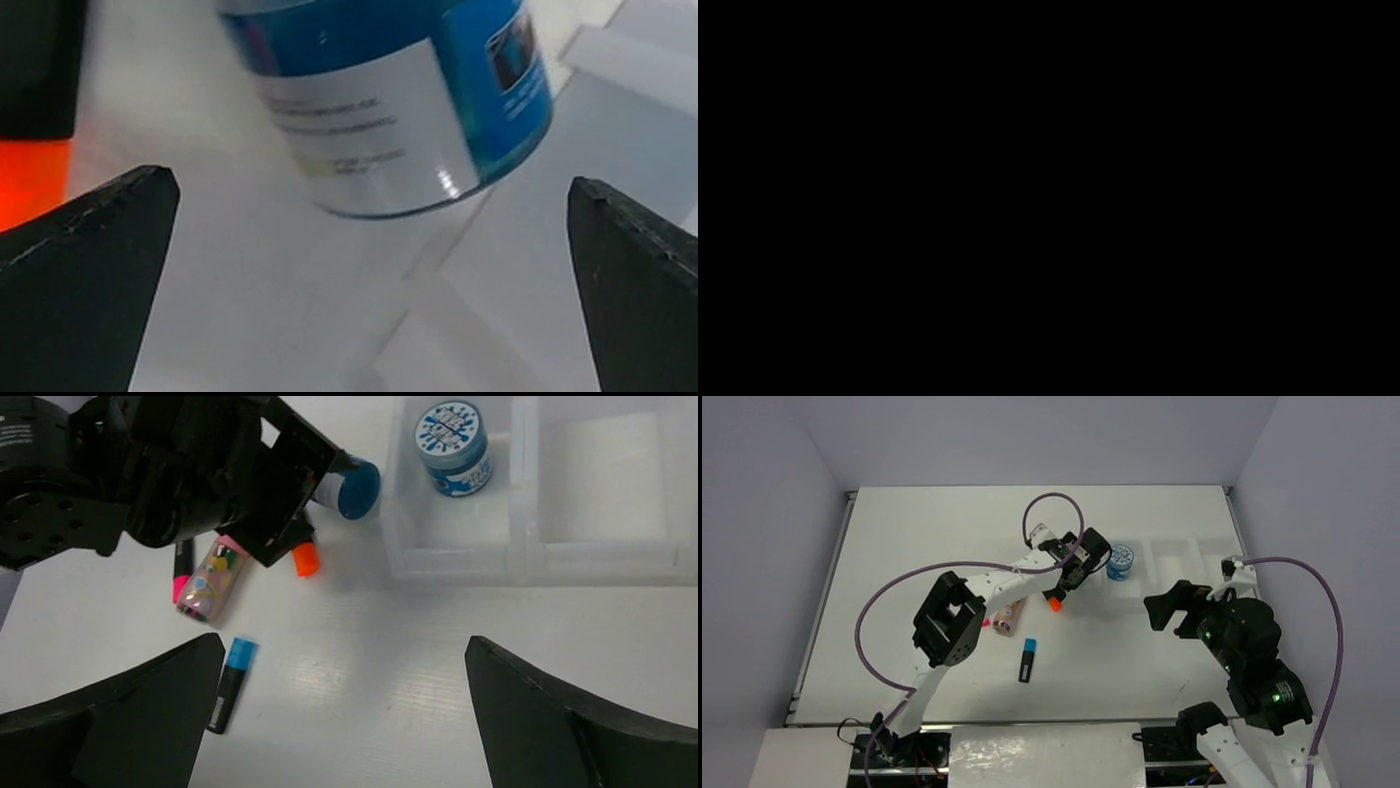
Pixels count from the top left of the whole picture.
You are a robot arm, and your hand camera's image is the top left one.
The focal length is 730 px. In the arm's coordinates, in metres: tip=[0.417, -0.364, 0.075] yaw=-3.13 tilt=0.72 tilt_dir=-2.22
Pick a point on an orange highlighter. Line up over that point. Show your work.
Orange highlighter: at (17, 10)
Where the gripper would land: (365, 190)
Offset right in the image ≈ -0.059 m
Offset up in the image ≈ 0.035 m
Image right, in the arm's axes = (cos(yaw), sin(yaw)) = (cos(-3.13), sin(-3.13)) = (-1.000, -0.012)
Image up, in the arm's axes = (-sin(yaw), cos(yaw)) = (0.012, -1.000)
Move = offset right × image right + offset up × image up = -0.059 × (-1.000, -0.012) + 0.035 × (0.012, -1.000) = (0.059, -0.034) m
Target = tip + move = (0.417, -0.364) + (0.059, -0.034) = (0.476, -0.398) m
Length of the move = √(0.059² + (-0.034)²) = 0.068 m
Already lined up (within 0.02 m)? 0.068 ≥ 0.02, so no
